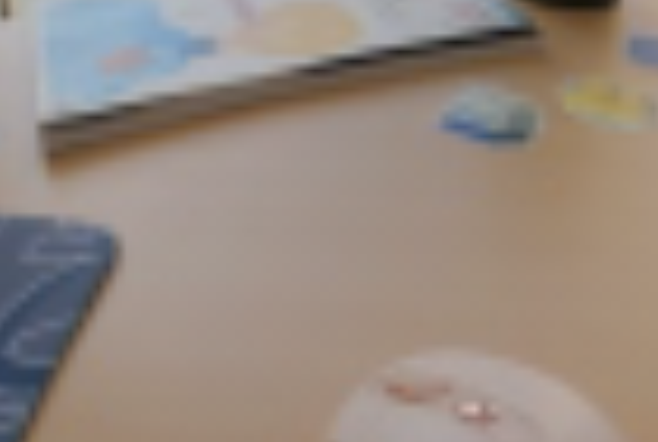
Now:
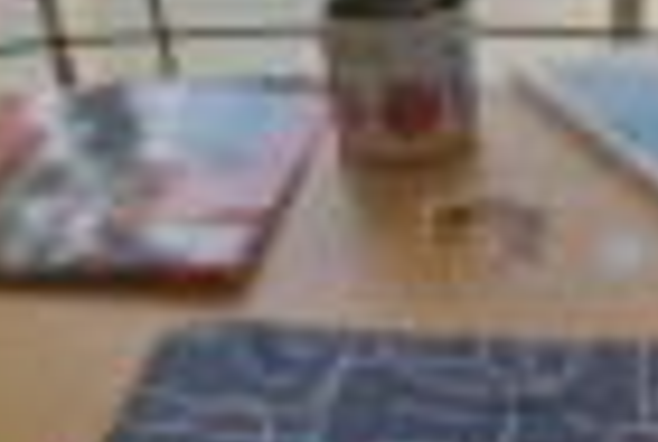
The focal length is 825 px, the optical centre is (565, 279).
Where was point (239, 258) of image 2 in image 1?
out of view
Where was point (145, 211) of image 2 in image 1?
out of view
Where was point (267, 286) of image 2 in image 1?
out of view
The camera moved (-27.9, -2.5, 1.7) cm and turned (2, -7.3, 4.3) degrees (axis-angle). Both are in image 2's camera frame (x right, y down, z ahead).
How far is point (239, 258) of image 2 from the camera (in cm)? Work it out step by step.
Match in image 1: out of view, so can't triangulate
Depth: about 33.4 cm
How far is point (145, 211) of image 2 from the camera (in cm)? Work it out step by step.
Match in image 1: out of view, so can't triangulate
Depth: about 36.6 cm
